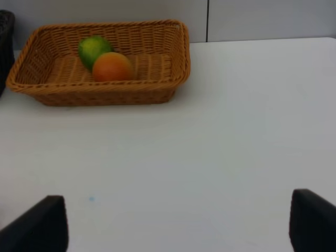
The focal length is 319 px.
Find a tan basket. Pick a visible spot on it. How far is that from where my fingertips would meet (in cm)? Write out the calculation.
Where the fingertips would meet: at (176, 206), depth ≈ 12.0 cm
Tan basket: at (105, 96), depth ≈ 52.3 cm
Forward = object depth - fingertip depth = 52.3 - 12.0 = 40.3 cm
Right of the fingertips ≈ -10.6 cm
Down from the fingertips ≈ -7.9 cm
Distance = sqrt(forward^2 + right^2 + down^2) = sqrt(40.3^2 + (-10.6)^2 + (-7.9)^2) = 42.4 cm
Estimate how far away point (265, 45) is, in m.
0.655
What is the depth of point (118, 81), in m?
0.497
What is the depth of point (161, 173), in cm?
45.2
